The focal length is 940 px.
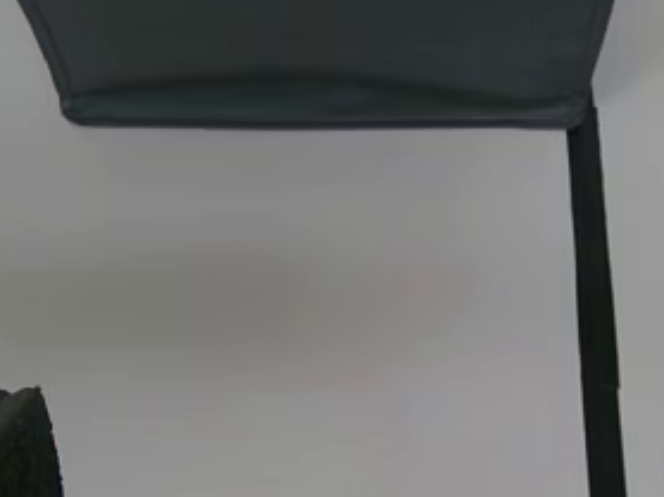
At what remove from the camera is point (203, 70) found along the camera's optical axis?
514mm

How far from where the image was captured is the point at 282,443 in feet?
1.477

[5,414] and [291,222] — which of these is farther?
[291,222]

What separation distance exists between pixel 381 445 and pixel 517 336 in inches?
3.60

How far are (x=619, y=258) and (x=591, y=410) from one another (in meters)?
0.091

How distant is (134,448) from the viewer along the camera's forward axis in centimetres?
45.3

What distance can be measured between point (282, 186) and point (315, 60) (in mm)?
71

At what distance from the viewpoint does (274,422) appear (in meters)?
0.456

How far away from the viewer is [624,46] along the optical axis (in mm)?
571

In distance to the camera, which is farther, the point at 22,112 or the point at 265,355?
the point at 22,112

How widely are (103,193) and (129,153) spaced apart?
1.14 inches

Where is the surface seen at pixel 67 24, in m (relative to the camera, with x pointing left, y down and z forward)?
(0.131, -0.111, 0.500)

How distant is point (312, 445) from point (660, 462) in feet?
0.556

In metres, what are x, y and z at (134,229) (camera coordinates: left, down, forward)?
(0.104, -0.009, 0.519)

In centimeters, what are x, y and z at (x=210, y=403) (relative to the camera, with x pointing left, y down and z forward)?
(5.9, 7.6, 46.3)

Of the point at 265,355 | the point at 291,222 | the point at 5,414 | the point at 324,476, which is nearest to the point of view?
the point at 5,414

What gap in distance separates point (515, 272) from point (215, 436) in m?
0.177

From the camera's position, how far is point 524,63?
0.501m

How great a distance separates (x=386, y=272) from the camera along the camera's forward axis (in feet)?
1.630

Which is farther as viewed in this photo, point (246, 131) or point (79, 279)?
point (246, 131)

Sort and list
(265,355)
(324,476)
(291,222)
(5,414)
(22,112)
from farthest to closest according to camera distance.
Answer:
(22,112)
(291,222)
(265,355)
(324,476)
(5,414)

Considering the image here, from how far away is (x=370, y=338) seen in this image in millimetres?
477

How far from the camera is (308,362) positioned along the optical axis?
0.472 meters
